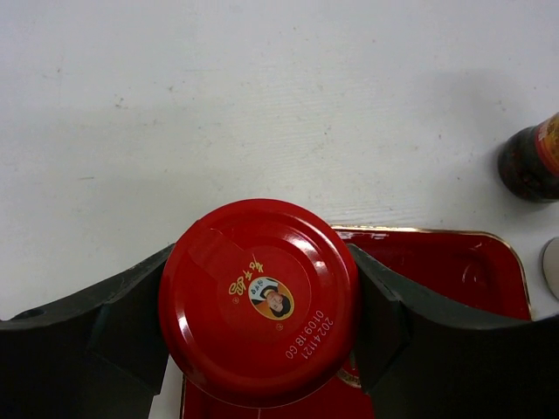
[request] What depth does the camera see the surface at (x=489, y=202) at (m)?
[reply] 0.284 metres or so.
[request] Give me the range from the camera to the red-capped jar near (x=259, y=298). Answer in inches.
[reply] Approximately 4.2 inches.
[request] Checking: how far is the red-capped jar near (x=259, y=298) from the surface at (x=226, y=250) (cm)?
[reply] Roughly 1.9 centimetres.
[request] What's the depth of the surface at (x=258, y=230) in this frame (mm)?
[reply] I'd say 113 millimetres.
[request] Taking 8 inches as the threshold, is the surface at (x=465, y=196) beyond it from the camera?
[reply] Yes.
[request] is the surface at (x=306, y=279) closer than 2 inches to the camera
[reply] No.
